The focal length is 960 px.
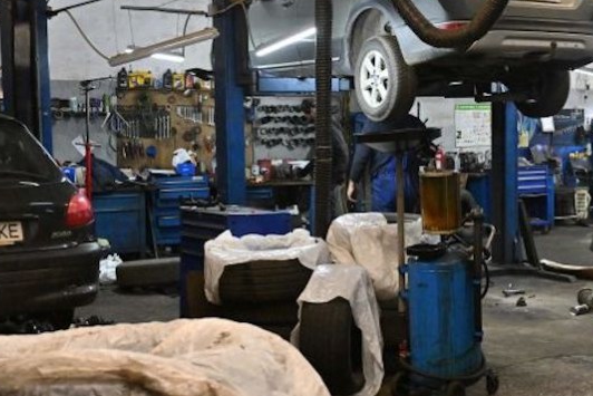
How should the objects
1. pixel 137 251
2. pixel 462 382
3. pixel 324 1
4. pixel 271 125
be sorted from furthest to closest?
pixel 271 125 > pixel 137 251 > pixel 324 1 > pixel 462 382

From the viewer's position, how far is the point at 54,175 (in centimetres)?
525

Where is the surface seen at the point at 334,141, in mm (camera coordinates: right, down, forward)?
(365, -528, 8986)

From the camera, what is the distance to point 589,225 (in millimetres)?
13548

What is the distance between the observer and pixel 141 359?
168cm

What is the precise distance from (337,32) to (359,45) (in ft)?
1.01

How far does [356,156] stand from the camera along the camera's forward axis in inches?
336

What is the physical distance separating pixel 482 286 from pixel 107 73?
30.6 ft

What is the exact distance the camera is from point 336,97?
384 inches

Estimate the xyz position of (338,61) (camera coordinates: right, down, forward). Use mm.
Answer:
(342, -1089, 7756)

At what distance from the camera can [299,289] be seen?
17.0 feet

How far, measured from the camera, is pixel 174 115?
1277 centimetres

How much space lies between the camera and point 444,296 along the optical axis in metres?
4.54

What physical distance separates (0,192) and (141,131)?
309 inches

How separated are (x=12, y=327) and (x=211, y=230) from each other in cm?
139

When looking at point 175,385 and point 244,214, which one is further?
point 244,214

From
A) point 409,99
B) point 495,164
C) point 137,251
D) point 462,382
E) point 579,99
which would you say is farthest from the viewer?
point 579,99

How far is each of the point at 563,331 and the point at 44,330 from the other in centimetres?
328

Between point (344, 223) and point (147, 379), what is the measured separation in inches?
147

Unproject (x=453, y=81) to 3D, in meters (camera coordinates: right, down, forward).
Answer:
(1.28, -0.95, 7.79)

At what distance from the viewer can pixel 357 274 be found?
4.82 meters

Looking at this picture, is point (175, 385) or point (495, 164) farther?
point (495, 164)

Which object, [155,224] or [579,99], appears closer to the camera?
[155,224]
